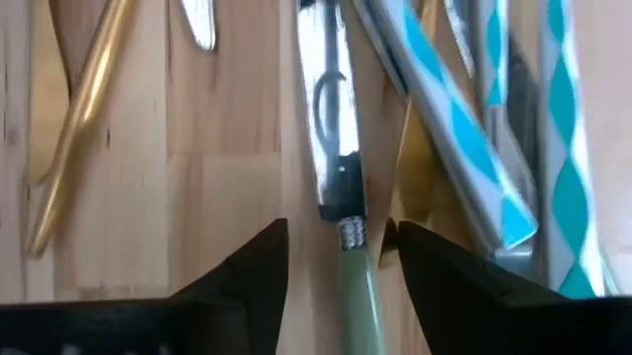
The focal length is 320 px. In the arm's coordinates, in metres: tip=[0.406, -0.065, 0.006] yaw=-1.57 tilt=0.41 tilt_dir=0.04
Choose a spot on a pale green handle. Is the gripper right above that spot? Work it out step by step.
Pale green handle: pixel (357, 287)
Going straight down, the gripper lands at: (352, 230)
Gap right in the picture ≈ 0.002 m
Gap up in the picture ≈ -0.020 m
Picture right, in the arm's axes = (cos(yaw), sin(yaw)) = (cos(-1.57), sin(-1.57)) = (0.001, -1.000)
Picture up, in the arm's axes = (-sin(yaw), cos(yaw)) = (1.000, 0.001)
Move = gap right × picture right + gap up × picture up = 0.002 × (0.001, -1.000) + (-0.020) × (1.000, 0.001) = (-0.020, -0.002) m
Goal = tip + move = (0.406, -0.065) + (-0.020, -0.002) = (0.386, -0.067) m
Distance to move = √((-0.020)² + (-0.002)²) = 0.02010 m
Lined up (within 0.02 m)? 0.02010 ≥ 0.02, so no
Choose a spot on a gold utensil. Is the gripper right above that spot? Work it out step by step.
Gold utensil: pixel (73, 117)
Going straight down, the gripper lands at: (352, 230)
Gap right in the picture ≈ -0.105 m
Gap up in the picture ≈ 0.041 m
Picture right, in the arm's axes = (cos(yaw), sin(yaw)) = (cos(-1.57), sin(-1.57)) = (0.001, -1.000)
Picture up, in the arm's axes = (-sin(yaw), cos(yaw)) = (1.000, 0.001)
Move = gap right × picture right + gap up × picture up = -0.105 × (0.001, -1.000) + 0.041 × (1.000, 0.001) = (0.041, 0.105) m
Goal = tip + move = (0.406, -0.065) + (0.041, 0.105) = (0.447, 0.040) m
Distance to move = √(0.041² + 0.105²) = 0.113 m
Lined up (within 0.02 m)? 0.113 ≥ 0.02, so no
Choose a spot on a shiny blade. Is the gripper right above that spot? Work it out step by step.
Shiny blade: pixel (329, 117)
Going straight down, the gripper lands at: (352, 230)
Gap right in the picture ≈ -0.008 m
Gap up in the picture ≈ 0.040 m
Picture right, in the arm's axes = (cos(yaw), sin(yaw)) = (cos(-1.57), sin(-1.57)) = (0.001, -1.000)
Picture up, in the arm's axes = (-sin(yaw), cos(yaw)) = (1.000, 0.001)
Move = gap right × picture right + gap up × picture up = -0.008 × (0.001, -1.000) + 0.040 × (1.000, 0.001) = (0.040, 0.008) m
Goal = tip + move = (0.406, -0.065) + (0.040, 0.008) = (0.446, -0.057) m
Distance to move = √(0.040² + 0.008²) = 0.041 m
Lined up (within 0.02 m)? 0.041 ≥ 0.02, so no
